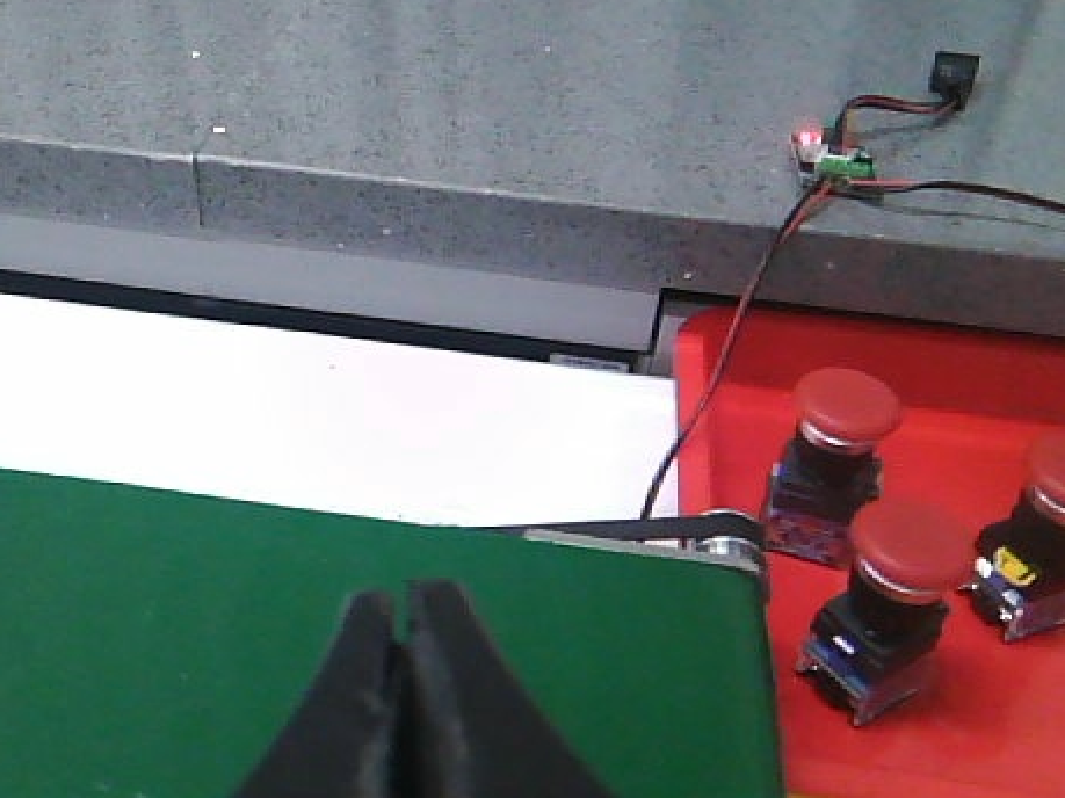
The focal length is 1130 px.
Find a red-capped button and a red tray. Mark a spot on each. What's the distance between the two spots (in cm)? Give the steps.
Red-capped button: pixel (848, 404), depth ~ 41.9 cm
Red tray: pixel (1029, 734), depth ~ 39.8 cm
Gap across the image ~ 12.6 cm
Depth gap = 41.9 - 39.8 = 2.1 cm
Distance = sqrt(gap across the image**2 + depth gap**2) = sqrt(12.6**2 + 2.1**2) = 12.8 cm
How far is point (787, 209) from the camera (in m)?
0.494
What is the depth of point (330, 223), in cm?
52.6
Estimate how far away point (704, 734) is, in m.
0.320
